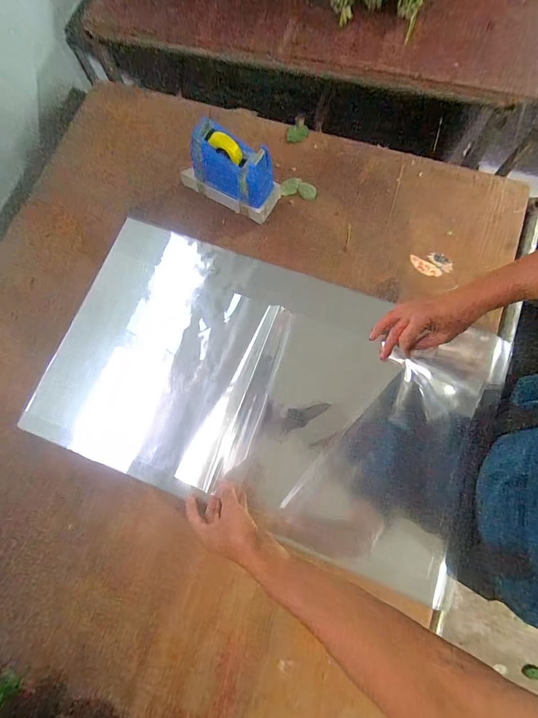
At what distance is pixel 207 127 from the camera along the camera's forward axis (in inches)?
20.47

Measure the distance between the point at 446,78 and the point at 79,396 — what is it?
2.844 ft

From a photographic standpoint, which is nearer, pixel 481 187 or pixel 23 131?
pixel 481 187

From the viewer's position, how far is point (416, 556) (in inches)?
24.15

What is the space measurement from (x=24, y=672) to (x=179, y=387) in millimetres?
430

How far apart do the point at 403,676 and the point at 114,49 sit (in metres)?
1.153

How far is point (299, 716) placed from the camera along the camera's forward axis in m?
0.441

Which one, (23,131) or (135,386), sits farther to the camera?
(23,131)

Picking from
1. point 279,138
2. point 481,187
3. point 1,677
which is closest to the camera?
point 1,677

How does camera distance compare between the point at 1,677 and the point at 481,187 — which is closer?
the point at 1,677

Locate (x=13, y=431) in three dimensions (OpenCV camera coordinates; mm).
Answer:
(-427, 122, 545)

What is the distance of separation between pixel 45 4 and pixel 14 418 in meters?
0.859

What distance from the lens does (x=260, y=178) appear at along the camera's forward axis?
20.80 inches

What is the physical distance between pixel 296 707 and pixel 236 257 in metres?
0.678

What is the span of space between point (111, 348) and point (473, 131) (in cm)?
94.3

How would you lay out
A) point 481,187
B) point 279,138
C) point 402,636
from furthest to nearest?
point 279,138
point 481,187
point 402,636

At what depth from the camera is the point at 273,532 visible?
0.582 metres

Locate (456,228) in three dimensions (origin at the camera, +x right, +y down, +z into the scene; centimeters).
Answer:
(33.7, -23.4, 58.6)

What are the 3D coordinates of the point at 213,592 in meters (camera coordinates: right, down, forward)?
(-0.084, 0.350, 0.490)

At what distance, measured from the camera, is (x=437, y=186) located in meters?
0.606

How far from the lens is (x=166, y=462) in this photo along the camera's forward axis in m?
0.524

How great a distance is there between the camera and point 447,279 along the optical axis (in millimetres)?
563

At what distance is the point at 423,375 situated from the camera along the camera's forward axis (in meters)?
0.530
